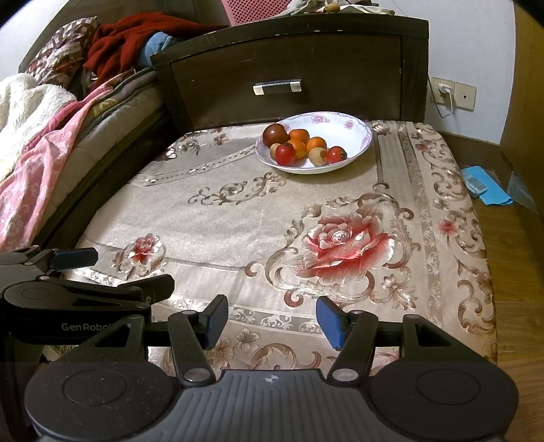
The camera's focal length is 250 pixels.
Please report the distance between the lens and the spot at <123, 85>. Use cm.
Answer: Approx. 39.8 centimeters
Estimate depth: the spot at <90, 278>. Use cm.
Answer: Approx. 30.1 centimeters
Is the spot at <157, 78> less than 20 centimeters away from where the picture was taken?
Answer: Nope
distance the spot at <157, 78> and the spot at <123, 85>
Use cm.
Answer: Approx. 9.3 centimeters
Tell me how far into the scene the spot at <232, 41> sits, measured from the camera. Use cm.
Answer: Approx. 34.8 centimeters
Between the spot at <90, 278> and the spot at <232, 41>, how far is it? Use cm.
Answer: Approx. 46.2 centimeters
